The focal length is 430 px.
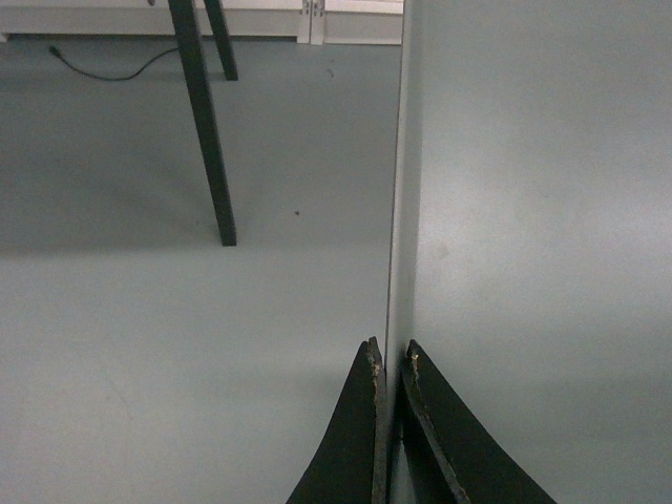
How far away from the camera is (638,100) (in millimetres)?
128

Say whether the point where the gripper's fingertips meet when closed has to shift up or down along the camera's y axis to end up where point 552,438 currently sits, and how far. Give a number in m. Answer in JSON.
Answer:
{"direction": "down", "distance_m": 0.021}

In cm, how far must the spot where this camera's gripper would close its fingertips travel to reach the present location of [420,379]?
1.9

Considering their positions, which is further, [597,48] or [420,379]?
[597,48]

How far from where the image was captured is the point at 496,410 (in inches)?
4.15

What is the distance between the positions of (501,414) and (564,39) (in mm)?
113

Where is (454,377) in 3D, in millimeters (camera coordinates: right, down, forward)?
(27, 29, 107)

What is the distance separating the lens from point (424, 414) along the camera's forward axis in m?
0.08

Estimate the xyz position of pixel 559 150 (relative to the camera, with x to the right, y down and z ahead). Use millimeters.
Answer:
(60, -32, 120)

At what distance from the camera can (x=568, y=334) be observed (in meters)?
0.11

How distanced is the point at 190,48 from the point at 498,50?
0.70 m

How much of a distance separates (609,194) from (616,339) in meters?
0.04

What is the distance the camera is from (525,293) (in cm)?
11.2

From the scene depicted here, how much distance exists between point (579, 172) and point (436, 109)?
4.4cm

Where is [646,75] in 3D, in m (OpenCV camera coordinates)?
(0.091, -0.057, 0.130)

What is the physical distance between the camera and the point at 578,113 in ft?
0.41

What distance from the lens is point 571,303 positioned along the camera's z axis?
11.3cm

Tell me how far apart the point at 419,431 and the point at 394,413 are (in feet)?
0.04

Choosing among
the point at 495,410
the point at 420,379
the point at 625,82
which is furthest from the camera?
the point at 625,82

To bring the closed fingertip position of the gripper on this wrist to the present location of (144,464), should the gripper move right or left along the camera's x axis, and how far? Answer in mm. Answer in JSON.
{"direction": "left", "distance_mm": 401}

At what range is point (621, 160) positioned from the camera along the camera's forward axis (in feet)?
0.40

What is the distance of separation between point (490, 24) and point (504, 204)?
5.9 cm

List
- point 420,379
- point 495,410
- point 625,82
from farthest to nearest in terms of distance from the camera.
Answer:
point 625,82, point 495,410, point 420,379

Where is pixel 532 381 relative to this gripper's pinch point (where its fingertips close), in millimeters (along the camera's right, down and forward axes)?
(38, 7, 7)

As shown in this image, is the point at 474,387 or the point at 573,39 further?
the point at 573,39

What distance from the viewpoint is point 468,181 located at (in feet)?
0.38

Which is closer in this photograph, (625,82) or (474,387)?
(474,387)
